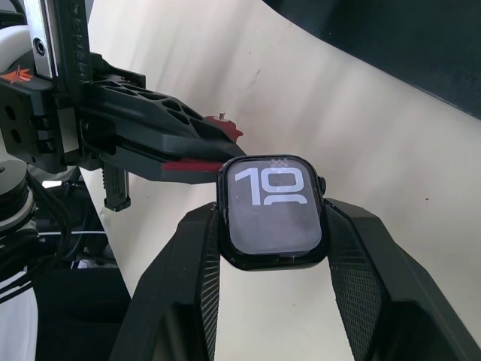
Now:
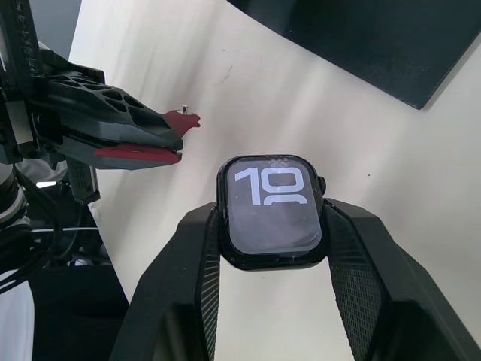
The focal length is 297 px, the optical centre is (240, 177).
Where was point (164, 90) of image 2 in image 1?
[184, 91]
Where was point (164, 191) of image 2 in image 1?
[181, 197]
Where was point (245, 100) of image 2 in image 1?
[276, 105]
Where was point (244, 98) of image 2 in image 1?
[276, 104]
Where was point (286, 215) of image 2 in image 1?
moved
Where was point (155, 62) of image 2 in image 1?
[174, 61]
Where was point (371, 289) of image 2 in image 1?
on the gripper
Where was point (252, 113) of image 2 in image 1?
[284, 119]
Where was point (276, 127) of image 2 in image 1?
[314, 136]
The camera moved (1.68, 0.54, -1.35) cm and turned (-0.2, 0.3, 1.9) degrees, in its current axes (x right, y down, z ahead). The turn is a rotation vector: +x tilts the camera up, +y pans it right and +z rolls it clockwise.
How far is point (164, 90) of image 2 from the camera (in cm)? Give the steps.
Same point in image 1: (184, 91)
Lens distortion: small
Without the rotation = (184, 91) rotated by (0.2, -0.3, -1.9) degrees = (179, 92)
Shift in x = 179 - 164 = 15 px
Pixels from centre = 179 - 240 = -61 px
Depth = (focal length × move right - pixels from centre × move ahead) / shift = (297 × 1.68 - (-61) × (-1.35)) / 15 = (498.96 - 82.35) / 15 = 416.61 / 15 = 27.8 cm
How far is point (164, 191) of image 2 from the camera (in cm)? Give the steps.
Same point in image 1: (181, 197)
Lens distortion: small
Without the rotation = (181, 197) rotated by (0.2, -0.3, -1.9) degrees = (180, 198)
Shift in x = 180 - 164 = 16 px
Pixels from centre = 180 - 240 = -60 px
Depth = (focal length × move right - pixels from centre × move ahead) / shift = (297 × 1.68 - (-60) × (-1.35)) / 16 = (498.96 - 81) / 16 = 417.96 / 16 = 26.1 cm
